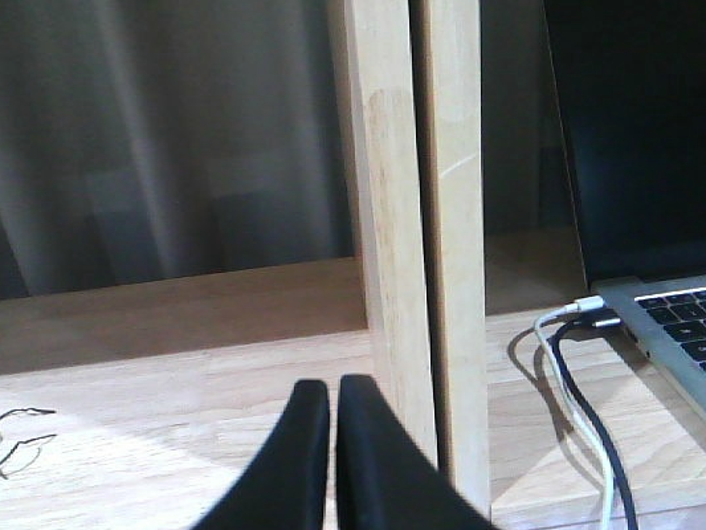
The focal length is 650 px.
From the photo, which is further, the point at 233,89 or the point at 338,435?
the point at 233,89

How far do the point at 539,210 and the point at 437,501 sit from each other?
1.880 feet

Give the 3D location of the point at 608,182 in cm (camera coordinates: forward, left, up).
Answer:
(47.1, -18.0, 5.9)

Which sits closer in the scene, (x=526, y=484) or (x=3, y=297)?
(x=526, y=484)

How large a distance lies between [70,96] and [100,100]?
0.025 metres

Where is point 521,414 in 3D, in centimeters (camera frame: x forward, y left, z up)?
(37.3, -9.4, -8.4)

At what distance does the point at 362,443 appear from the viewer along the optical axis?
3.62 inches

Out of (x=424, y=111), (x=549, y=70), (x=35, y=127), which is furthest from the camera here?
(x=35, y=127)

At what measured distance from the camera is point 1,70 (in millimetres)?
556

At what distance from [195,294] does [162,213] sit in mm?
119

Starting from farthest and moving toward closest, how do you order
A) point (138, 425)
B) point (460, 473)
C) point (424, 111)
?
point (138, 425)
point (460, 473)
point (424, 111)

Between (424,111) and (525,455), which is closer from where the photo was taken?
(424,111)

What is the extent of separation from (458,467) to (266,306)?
0.823 feet

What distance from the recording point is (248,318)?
0.499m

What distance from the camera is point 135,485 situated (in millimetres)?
348

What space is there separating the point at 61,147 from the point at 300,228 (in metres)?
0.230

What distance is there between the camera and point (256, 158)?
614mm

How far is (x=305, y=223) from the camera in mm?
638

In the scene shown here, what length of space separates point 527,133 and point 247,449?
391mm

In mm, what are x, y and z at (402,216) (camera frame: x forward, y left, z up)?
(245, -18, 18)

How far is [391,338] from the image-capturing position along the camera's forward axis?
10.50 inches

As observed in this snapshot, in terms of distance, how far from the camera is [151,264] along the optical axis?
0.640 meters

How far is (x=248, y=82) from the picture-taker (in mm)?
587
